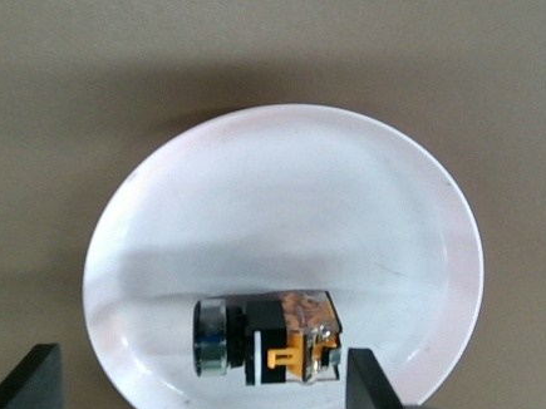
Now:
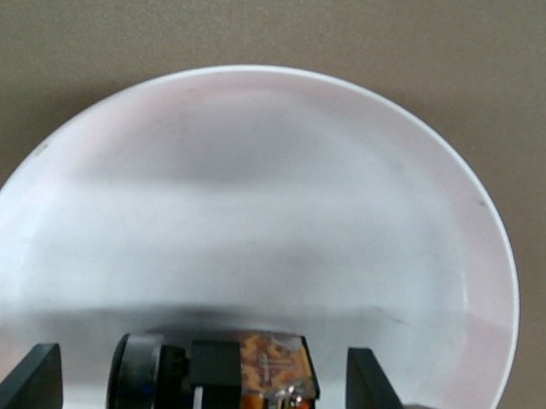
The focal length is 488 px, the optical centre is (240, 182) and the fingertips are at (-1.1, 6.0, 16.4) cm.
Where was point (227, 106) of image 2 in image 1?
[257, 130]
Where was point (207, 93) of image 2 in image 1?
[243, 123]
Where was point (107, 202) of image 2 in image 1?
[175, 206]
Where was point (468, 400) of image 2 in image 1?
[452, 328]
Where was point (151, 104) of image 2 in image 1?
[202, 136]
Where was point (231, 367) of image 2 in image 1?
[277, 316]
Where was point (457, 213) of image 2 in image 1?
[434, 193]
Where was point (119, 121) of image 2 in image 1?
[181, 150]
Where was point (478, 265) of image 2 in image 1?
[452, 230]
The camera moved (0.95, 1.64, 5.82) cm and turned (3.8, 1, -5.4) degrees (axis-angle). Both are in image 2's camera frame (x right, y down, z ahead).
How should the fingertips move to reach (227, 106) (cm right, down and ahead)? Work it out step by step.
In image 1: (257, 130)
Lens distortion: small
Corrected for the turn = (257, 130) rotated by (-3.8, -1, 5.4) degrees = (252, 164)
Disparity in y = 164 - 106 = 58 px
Pixels from centre = 164 - 182 = -18 px
Depth = (focal length · move down - pixels from centre · move ahead) / disparity = (488 · 1.64 - (-18) · 5.82) / 58 = (800.32 - (-104.76)) / 58 = 905.08 / 58 = 15.6 cm
Right of the camera = (x - centre x) · depth / focal length = (227 - 240) · 15.6 / 488 = -0.4 cm
Down from the camera = (y - centre y) · depth / focal length = (106 - 182) · 15.6 / 488 = -2.4 cm
From the fingertips = (right, down, depth) - fingertips = (-0.4, -2.4, 15.6) - (-1.1, 6.0, 16.4) = (0.7, -8.4, -0.8) cm
Between the fingers? no
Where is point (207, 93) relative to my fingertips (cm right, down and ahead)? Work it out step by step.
In image 1: (243, 123)
Lens distortion: small
Corrected for the turn = (243, 123) rotated by (-3.8, -1, 5.4) degrees = (238, 156)
Disparity in y = 156 - 93 = 63 px
Pixels from centre = 156 - 182 = -26 px
Depth = (focal length · move down - pixels from centre · move ahead) / disparity = (488 · 1.64 - (-26) · 5.82) / 63 = (800.32 - (-151.32)) / 63 = 951.64 / 63 = 15.1 cm
Right of the camera = (x - centre x) · depth / focal length = (207 - 240) · 15.1 / 488 = -1.0 cm
Down from the camera = (y - centre y) · depth / focal length = (93 - 182) · 15.1 / 488 = -2.8 cm
From the fingertips = (right, down, depth) - fingertips = (-1.0, -2.8, 15.1) - (-1.1, 6.0, 16.4) = (0.1, -8.8, -1.3) cm
Between the fingers? no
